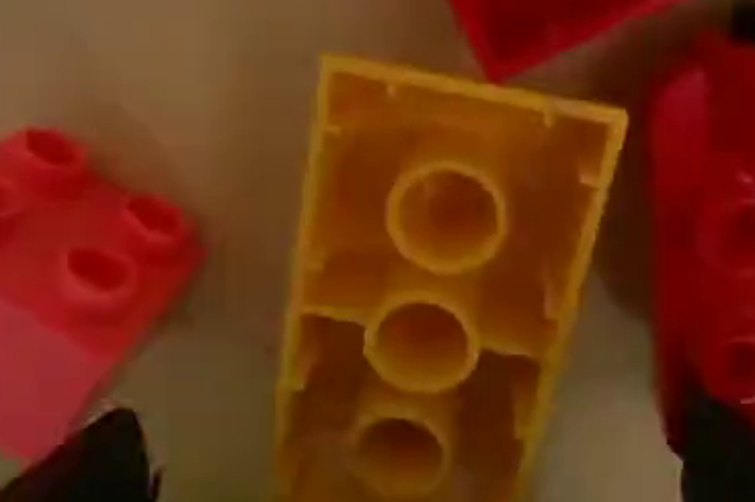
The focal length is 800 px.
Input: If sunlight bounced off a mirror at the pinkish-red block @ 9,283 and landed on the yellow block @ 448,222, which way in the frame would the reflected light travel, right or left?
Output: right
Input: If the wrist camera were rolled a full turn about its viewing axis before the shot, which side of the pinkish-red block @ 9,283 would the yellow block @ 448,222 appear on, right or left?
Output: right
